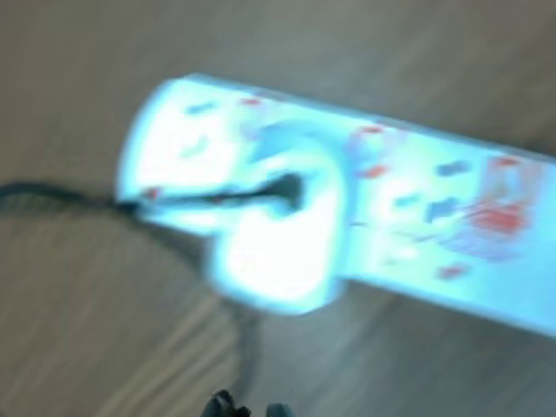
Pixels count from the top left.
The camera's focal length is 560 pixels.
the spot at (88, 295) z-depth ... 285mm.
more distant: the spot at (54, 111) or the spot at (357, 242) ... The spot at (54, 111).
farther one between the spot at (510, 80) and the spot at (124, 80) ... The spot at (124, 80).
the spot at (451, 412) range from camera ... 248mm.
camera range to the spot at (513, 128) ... 239mm.
